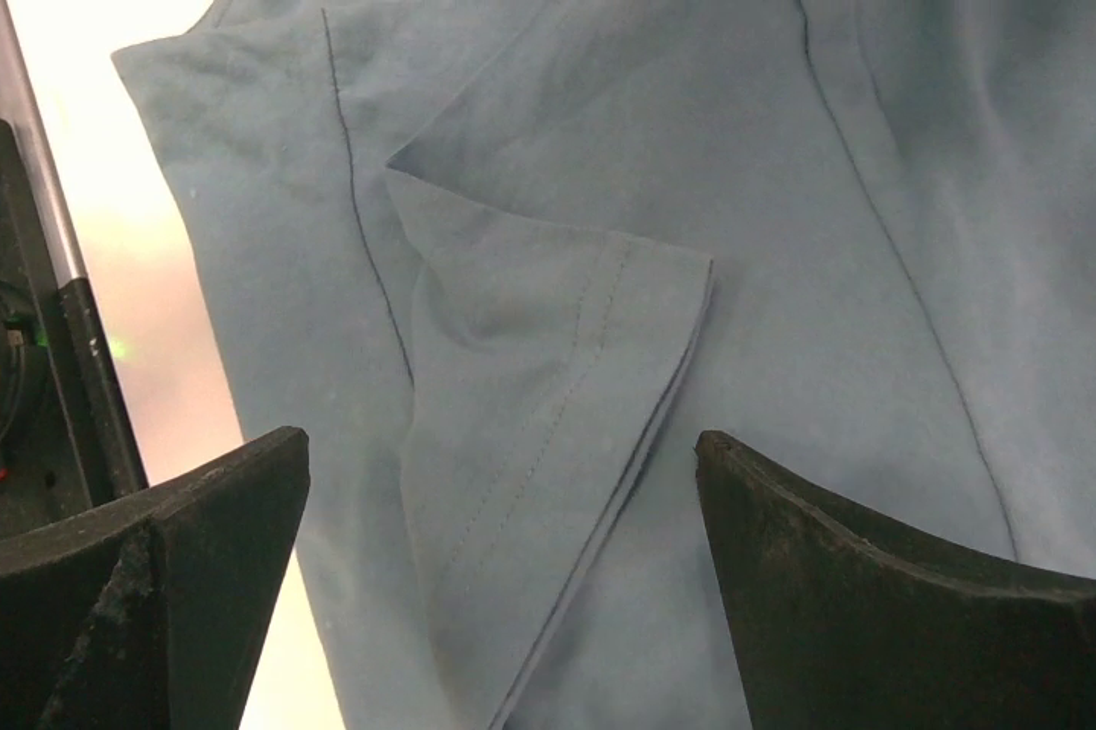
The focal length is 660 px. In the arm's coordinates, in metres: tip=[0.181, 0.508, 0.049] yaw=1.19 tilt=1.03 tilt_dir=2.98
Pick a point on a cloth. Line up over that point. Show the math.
Cloth: pixel (411, 148)
Going straight down, the gripper lands at: (536, 444)
Gap right in the picture ≈ -0.038 m
Gap up in the picture ≈ 0.087 m
Picture right, in the arm's axes = (cos(yaw), sin(yaw)) = (cos(1.19), sin(1.19)) = (0.372, 0.928)
Picture up, in the arm's axes = (-sin(yaw), cos(yaw)) = (-0.928, 0.372)
Move = gap right × picture right + gap up × picture up = -0.038 × (0.372, 0.928) + 0.087 × (-0.928, 0.372) = (-0.095, -0.003) m
Target = tip + move = (0.181, 0.508) + (-0.095, -0.003) = (0.086, 0.505) m
Distance to move = √((-0.095)² + (-0.003)²) = 0.095 m
Lined up before moving (within 0.02 m)? 0.095 ≥ 0.02, so no
